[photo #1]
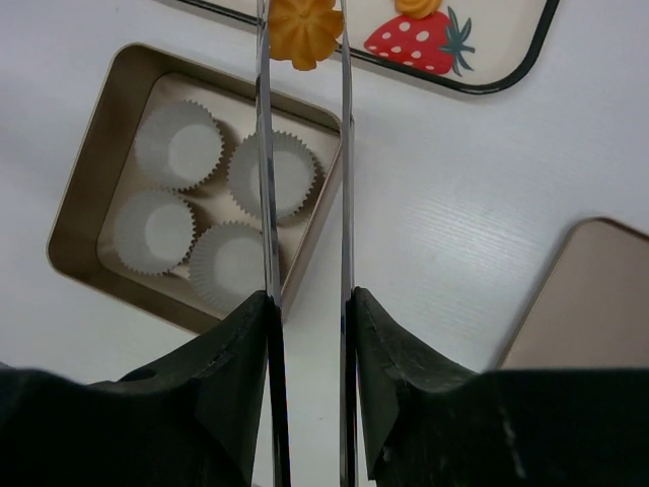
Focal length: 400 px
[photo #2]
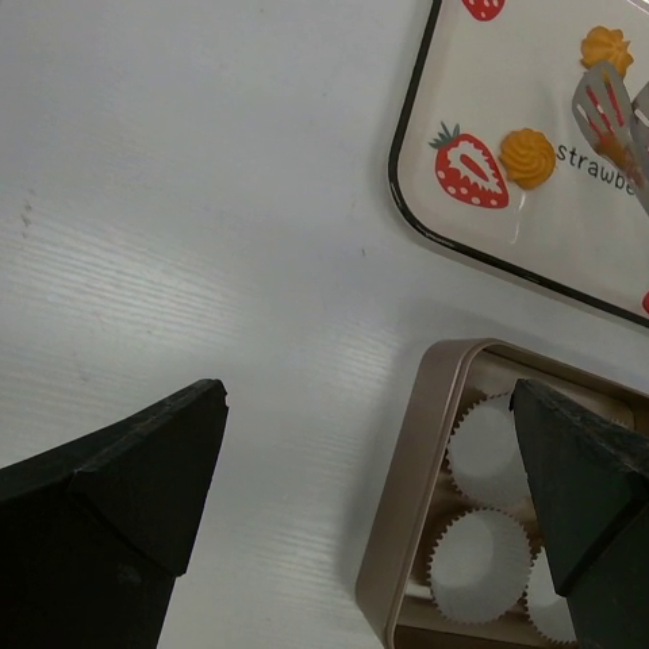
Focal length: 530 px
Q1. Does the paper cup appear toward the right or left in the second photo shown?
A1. right

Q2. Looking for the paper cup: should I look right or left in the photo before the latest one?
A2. left

